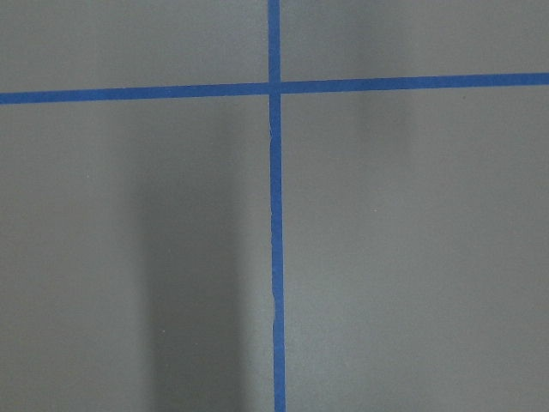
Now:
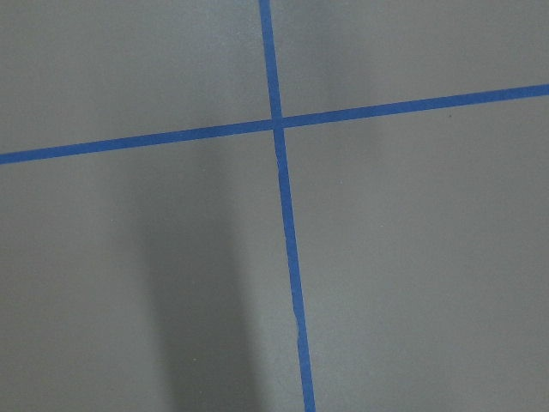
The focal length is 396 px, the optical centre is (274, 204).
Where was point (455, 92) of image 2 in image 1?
[473, 71]
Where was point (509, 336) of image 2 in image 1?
[498, 340]
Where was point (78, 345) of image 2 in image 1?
[44, 304]
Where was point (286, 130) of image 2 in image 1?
[283, 96]
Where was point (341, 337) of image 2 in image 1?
[320, 324]
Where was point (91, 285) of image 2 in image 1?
[62, 242]
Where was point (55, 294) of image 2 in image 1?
[24, 249]
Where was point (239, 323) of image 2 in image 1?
[214, 298]
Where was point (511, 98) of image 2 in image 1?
[533, 84]
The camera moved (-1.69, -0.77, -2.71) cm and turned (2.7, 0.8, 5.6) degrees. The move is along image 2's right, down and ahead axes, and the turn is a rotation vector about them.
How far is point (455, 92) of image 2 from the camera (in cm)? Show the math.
Same point in image 1: (473, 71)
Lens distortion: small
Without the rotation = (473, 71) rotated by (-2.7, -0.8, -5.6) degrees = (450, 74)
Shift in y = 74 - 92 = -18 px
Pixels from centre = 74 - 204 = -130 px
Depth = (focal length * move down - pixels from centre * move ahead) / shift = (396 * (-0.77) - (-130) * (-2.71)) / (-18) = (-304.92 - 352.3) / (-18) = -657.22 / (-18) = 36.5 cm
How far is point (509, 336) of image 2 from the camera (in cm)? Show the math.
Same point in image 1: (498, 340)
Lens distortion: small
Without the rotation = (498, 340) rotated by (-2.7, -0.8, -5.6) degrees = (507, 337)
Shift in x = 507 - 509 = -2 px, too small to triangulate
Estimated depth ≈ 37.5 cm
